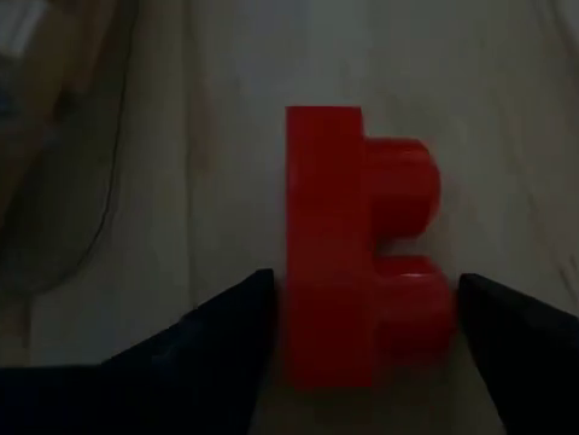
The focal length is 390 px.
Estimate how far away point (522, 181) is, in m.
0.117
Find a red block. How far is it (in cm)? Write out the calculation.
Position in the image: (369, 302)
Edge pixels: (369, 138), (369, 384)
Span in the image = 384 - 138 = 246 px
True span ≈ 5.8 cm
Depth = focal length · true span / span in the image = 390 · 5.8 / 246 = 9.2 cm
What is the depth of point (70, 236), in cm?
11.4
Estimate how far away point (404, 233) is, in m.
0.103
